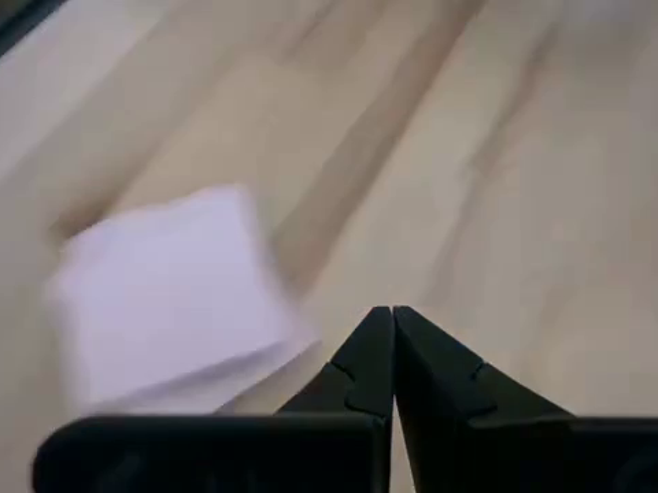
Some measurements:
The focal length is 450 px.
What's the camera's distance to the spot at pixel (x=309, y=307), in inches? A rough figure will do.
That's 8 inches.
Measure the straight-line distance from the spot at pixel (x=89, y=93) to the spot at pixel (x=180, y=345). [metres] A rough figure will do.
Estimated: 0.14 metres.
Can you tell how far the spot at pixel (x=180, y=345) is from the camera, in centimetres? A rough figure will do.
I'd estimate 18 centimetres.
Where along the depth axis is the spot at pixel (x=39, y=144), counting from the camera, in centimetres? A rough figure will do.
21 centimetres, roughly.
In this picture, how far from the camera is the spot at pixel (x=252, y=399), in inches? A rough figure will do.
Depth: 7 inches.
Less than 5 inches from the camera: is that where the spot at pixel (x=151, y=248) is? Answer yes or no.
no
